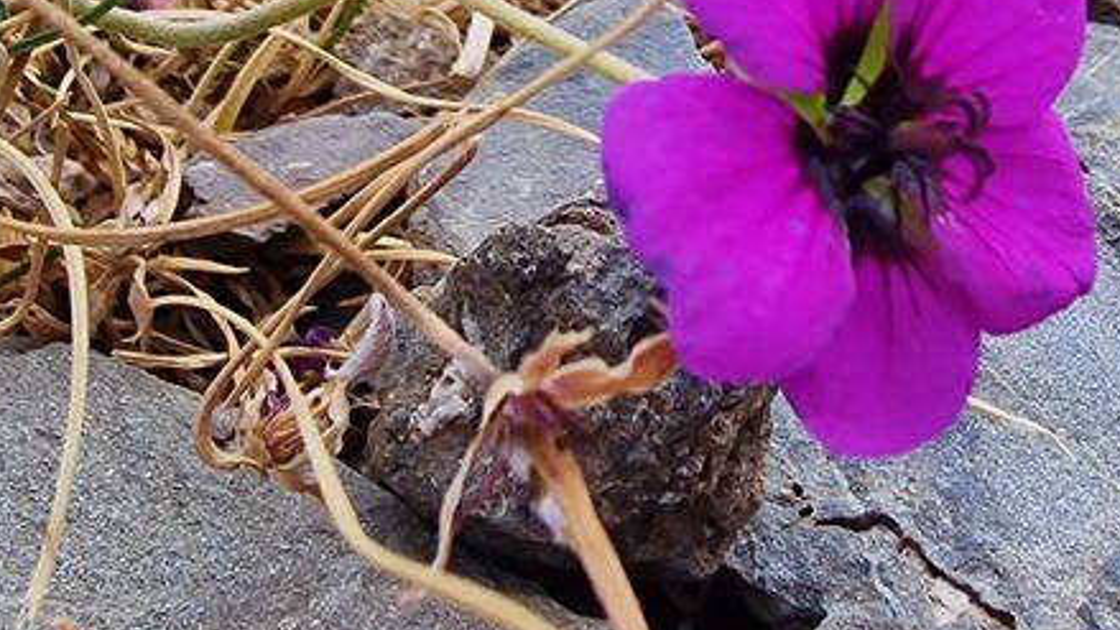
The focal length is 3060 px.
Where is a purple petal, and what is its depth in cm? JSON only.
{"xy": [728, 223], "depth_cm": 16.9}
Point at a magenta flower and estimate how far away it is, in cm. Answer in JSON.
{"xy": [861, 139], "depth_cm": 18.2}
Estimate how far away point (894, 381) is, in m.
0.181
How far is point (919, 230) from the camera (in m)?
0.183
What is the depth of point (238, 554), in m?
0.209
